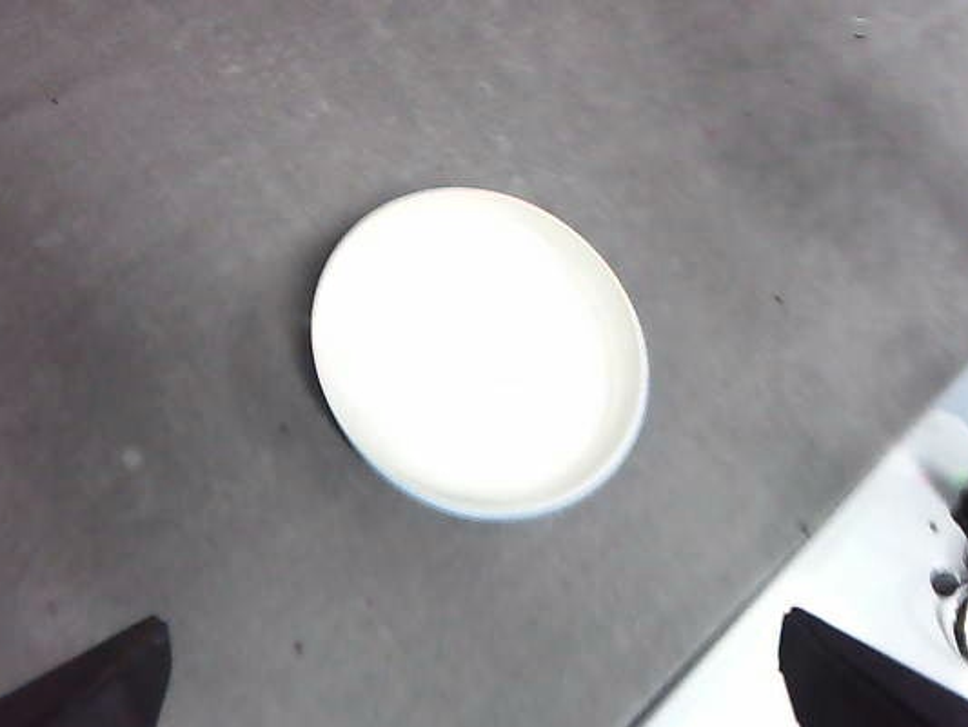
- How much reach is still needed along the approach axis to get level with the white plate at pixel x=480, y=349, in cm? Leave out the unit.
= 38.7
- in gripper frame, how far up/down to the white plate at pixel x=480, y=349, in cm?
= down by 5.5
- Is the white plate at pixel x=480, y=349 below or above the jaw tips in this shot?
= above
